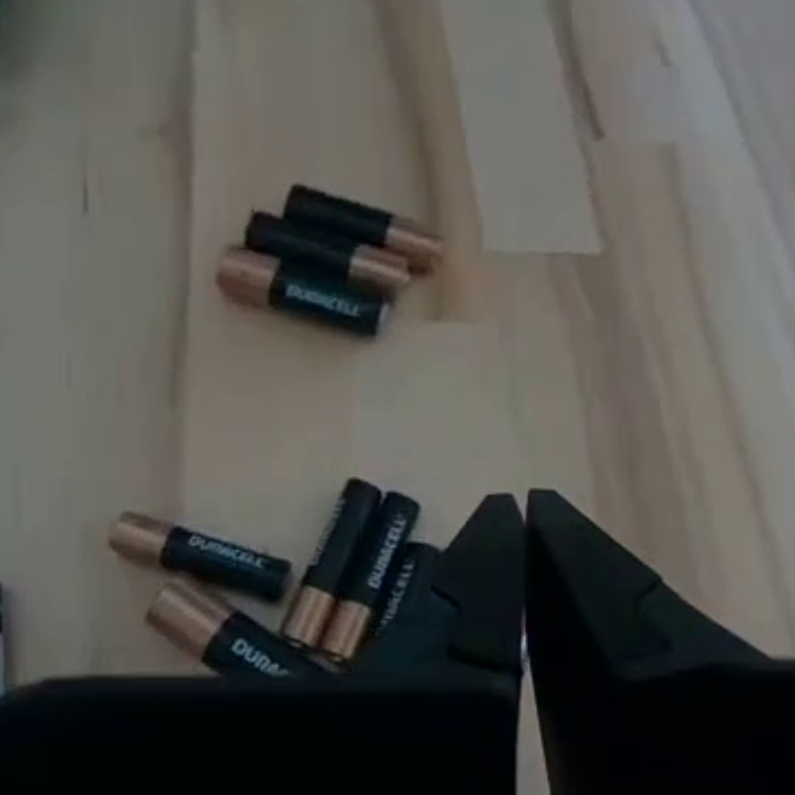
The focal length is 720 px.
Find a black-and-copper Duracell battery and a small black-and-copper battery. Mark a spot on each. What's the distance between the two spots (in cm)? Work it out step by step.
Black-and-copper Duracell battery: pixel (153, 542), depth: about 17.1 cm
Small black-and-copper battery: pixel (398, 511), depth: about 18.4 cm
Offset across the image: about 5.8 cm
Depth offset = 18.4 - 17.1 = 1.3 cm
Straight-line distance = sqrt(offset across the image^2 + depth offset^2) = sqrt(5.8^2 + 1.3^2) = 5.9 cm
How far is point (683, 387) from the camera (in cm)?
22.6
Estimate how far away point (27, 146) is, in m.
0.224
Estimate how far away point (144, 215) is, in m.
0.220
